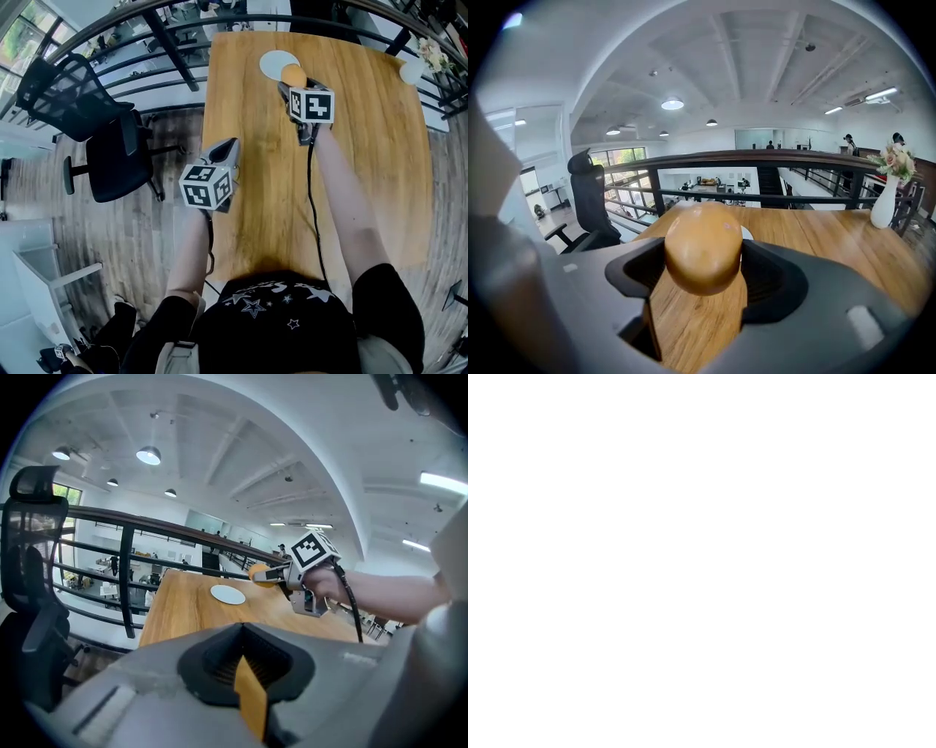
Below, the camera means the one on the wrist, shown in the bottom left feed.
Seen from the camera, the surface at (x=284, y=517) lies at a depth of 5.255 m.
With the surface at (x=329, y=521) set to zero depth, the surface at (x=146, y=513) sits at 0.749 m.
Between the bare plate seen at (x=228, y=593) and the bun seen at (x=255, y=569), the one that comes first in depth is the bun.
The surface at (x=138, y=510) lies at a distance from the surface at (x=146, y=513) of about 0.470 m.
The surface at (x=270, y=601) sits deeper in the scene than the surface at (x=200, y=617), by 0.247 m.
The camera sees the surface at (x=171, y=621) at a depth of 0.242 m.
